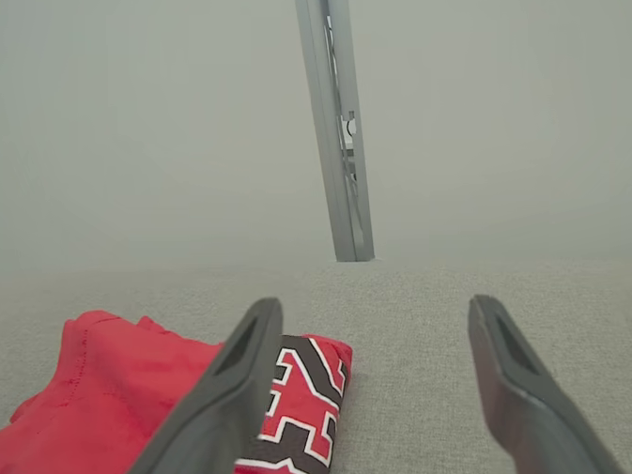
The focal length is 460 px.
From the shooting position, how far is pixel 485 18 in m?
0.645

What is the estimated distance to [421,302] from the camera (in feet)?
1.306

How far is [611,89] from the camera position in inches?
24.25

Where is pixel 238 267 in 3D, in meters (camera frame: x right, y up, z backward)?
(-0.091, -0.038, -0.559)

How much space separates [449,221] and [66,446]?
0.636m

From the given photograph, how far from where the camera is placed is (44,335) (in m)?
0.469

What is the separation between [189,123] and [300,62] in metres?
0.226

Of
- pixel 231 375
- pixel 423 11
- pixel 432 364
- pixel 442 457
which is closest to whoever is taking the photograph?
pixel 231 375

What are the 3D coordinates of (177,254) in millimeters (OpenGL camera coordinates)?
(-267, -37, -944)

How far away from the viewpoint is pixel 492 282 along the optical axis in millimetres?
421

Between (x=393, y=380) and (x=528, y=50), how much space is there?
1.807ft

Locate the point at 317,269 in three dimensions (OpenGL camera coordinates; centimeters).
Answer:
(0.2, -3.7, -51.2)

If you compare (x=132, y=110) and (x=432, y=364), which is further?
(x=132, y=110)

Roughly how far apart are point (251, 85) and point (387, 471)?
26.43 inches

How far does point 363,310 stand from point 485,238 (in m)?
0.429

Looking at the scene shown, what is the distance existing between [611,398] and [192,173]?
76.0 cm

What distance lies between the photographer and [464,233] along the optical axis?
2.488ft

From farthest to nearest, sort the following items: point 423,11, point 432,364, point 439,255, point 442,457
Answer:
1. point 439,255
2. point 423,11
3. point 432,364
4. point 442,457

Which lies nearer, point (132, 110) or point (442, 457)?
point (442, 457)

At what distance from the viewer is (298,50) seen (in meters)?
0.738

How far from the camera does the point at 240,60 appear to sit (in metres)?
0.771

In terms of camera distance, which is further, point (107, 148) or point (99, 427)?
point (107, 148)

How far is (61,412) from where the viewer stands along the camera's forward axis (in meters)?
0.282
